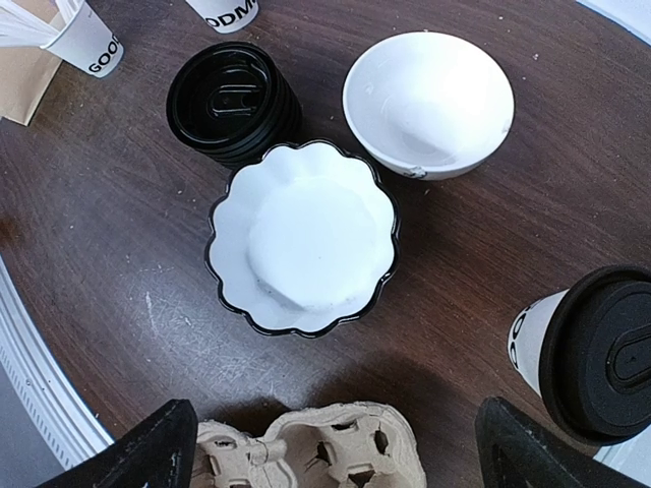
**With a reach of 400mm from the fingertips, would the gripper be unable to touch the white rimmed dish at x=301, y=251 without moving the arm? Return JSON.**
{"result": false}

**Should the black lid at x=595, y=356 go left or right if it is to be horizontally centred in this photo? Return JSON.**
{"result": "left"}

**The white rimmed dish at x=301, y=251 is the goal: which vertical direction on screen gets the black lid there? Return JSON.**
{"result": "up"}

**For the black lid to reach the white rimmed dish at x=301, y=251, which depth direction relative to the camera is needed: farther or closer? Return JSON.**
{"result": "farther"}

